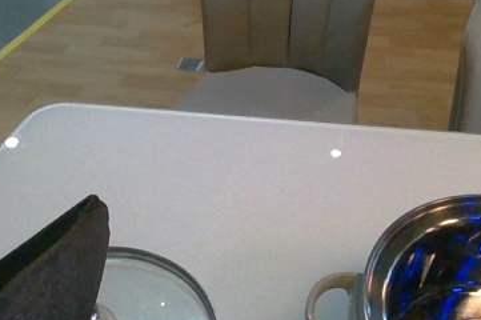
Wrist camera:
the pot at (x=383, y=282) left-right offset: Right by 6.6 cm.
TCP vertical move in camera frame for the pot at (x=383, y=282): Down.
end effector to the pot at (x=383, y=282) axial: 18.4 cm.
